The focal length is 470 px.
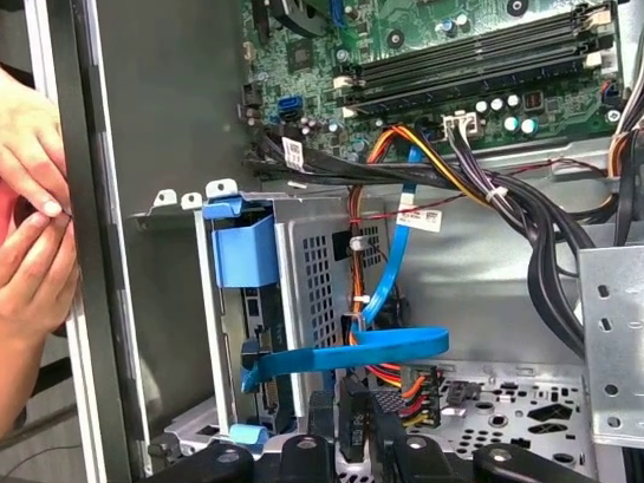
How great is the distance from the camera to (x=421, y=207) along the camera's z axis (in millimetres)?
264

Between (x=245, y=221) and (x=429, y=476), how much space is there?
14.2 cm

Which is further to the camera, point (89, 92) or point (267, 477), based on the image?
point (89, 92)

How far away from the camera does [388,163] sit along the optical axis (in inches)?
10.46

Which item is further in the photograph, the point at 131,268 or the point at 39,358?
the point at 39,358

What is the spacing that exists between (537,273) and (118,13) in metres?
0.237

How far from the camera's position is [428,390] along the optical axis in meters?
0.191

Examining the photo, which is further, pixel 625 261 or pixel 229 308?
pixel 229 308

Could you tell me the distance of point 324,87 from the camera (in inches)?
13.11

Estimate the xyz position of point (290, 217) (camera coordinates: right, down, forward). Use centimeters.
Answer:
(-1.5, -1.1, 22.0)

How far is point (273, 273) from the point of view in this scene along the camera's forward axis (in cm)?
21.1

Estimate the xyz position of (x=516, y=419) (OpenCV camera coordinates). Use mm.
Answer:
(106, 97, 254)

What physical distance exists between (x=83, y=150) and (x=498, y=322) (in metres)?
0.266

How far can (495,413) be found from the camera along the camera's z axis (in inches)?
10.34

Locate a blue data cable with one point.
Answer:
(378, 351)

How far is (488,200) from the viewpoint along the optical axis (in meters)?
0.235

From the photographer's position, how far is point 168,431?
0.780ft

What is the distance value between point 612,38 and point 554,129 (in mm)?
53
